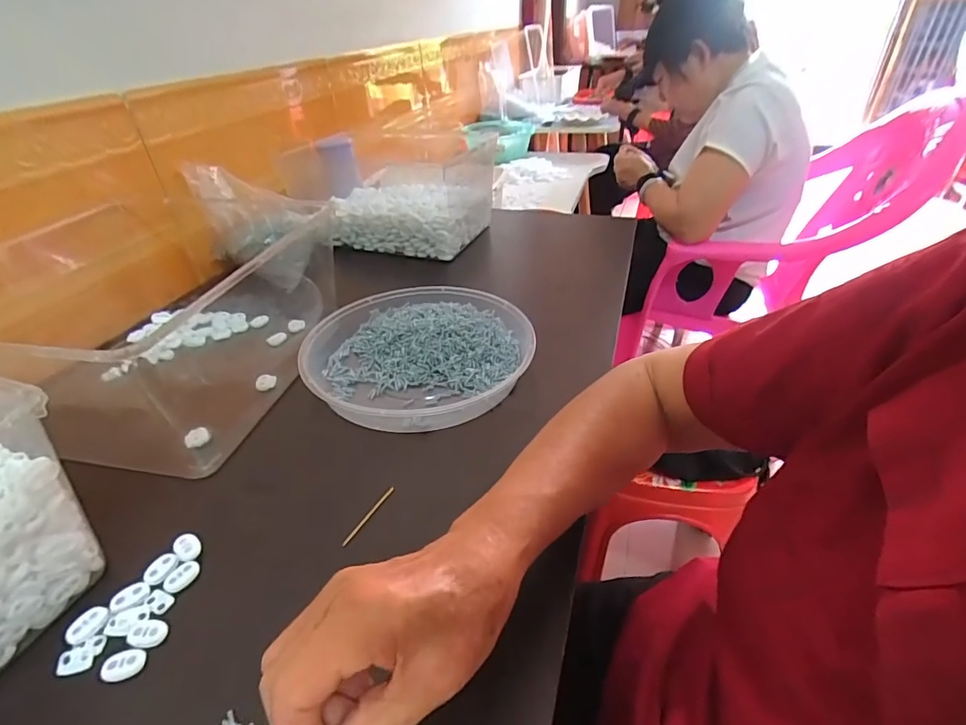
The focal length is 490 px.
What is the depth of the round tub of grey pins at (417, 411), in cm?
51.1
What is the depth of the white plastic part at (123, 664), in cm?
28.8
